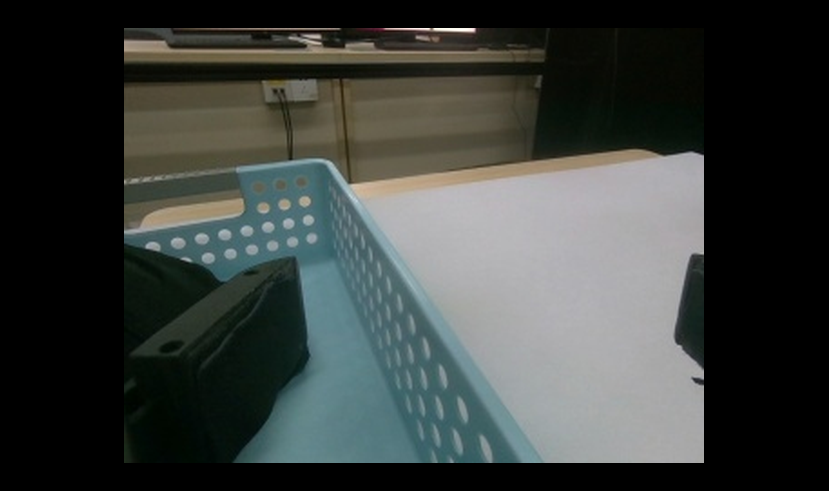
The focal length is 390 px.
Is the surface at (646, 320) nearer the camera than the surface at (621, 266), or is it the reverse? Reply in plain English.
Of the surface at (646, 320) and the surface at (621, 266), the lower depth value goes to the surface at (646, 320).
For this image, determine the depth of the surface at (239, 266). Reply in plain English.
Looking through the camera, the surface at (239, 266) is about 308 millimetres away.
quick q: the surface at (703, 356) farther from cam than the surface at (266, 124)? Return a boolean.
false
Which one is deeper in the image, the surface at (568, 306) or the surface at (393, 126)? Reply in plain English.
Of the surface at (393, 126) and the surface at (568, 306), the one farther from the camera is the surface at (393, 126).
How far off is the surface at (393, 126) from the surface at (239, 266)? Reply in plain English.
The surface at (393, 126) lies at a distance from the surface at (239, 266) of about 1380 millimetres.
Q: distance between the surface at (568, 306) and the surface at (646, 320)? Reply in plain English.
In the real scene, the surface at (568, 306) and the surface at (646, 320) are separated by 54 millimetres, point to point.
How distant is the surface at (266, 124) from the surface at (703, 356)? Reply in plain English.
In the real scene, the surface at (703, 356) and the surface at (266, 124) are separated by 1486 millimetres, point to point.
